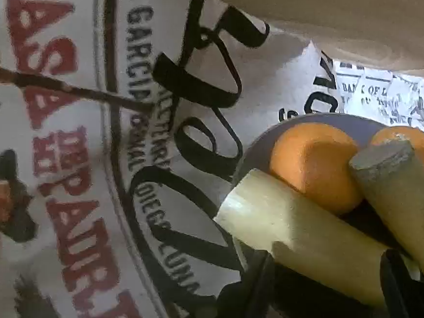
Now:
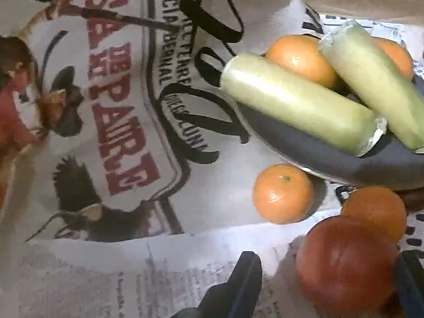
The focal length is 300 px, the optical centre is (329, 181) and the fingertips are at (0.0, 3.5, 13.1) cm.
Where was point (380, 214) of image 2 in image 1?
out of view
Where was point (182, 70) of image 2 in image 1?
[158, 151]
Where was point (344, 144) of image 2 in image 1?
[369, 302]
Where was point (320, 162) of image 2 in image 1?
out of view
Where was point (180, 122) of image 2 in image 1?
[160, 244]
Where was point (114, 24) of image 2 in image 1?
[61, 96]
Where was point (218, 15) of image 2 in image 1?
[208, 77]
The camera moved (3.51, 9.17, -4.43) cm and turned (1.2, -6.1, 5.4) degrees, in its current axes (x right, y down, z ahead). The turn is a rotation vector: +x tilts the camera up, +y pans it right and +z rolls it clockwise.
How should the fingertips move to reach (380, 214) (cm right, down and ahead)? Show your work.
Same point in image 1: out of view, so can't triangulate
Depth by eye ≈ 15.3 cm
Right of the camera = (x - centre x) * depth / focal length = (380 - 329) * 15.3 / 300 = 2.6 cm
Down from the camera = (y - centre y) * depth / focal length = (214 - 181) * 15.3 / 300 = 1.7 cm
From the fingertips = (right, down, depth) - fingertips = (2.6, 1.7, 15.3) - (0.0, 3.5, 13.1) = (2.6, -1.8, 2.2) cm
Between the fingers? no
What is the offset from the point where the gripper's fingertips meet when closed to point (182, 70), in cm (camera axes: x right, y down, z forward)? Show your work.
Same point in image 1: (158, 151)
Lens distortion: too large to triangulate
Depth by eye ≈ 22.9 cm
Right of the camera ≈ -13.0 cm
Down from the camera ≈ -9.8 cm
From the fingertips = (right, down, depth) - fingertips = (-13.0, -9.8, 22.9) - (0.0, 3.5, 13.1) = (-13.0, -13.3, 9.8) cm
Between the fingers? no
